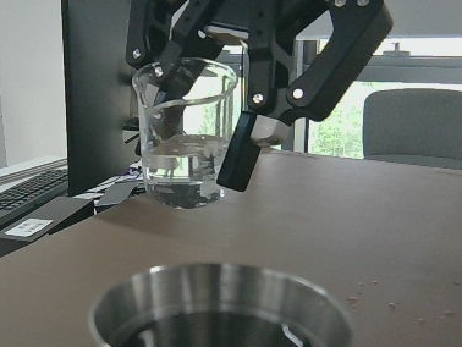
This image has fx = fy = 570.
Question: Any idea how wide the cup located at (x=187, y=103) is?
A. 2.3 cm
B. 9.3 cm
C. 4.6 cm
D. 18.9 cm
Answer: C.

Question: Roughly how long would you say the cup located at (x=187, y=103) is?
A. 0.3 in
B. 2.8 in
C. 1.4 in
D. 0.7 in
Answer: B.

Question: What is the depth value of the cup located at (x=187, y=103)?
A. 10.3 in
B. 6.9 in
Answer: A.

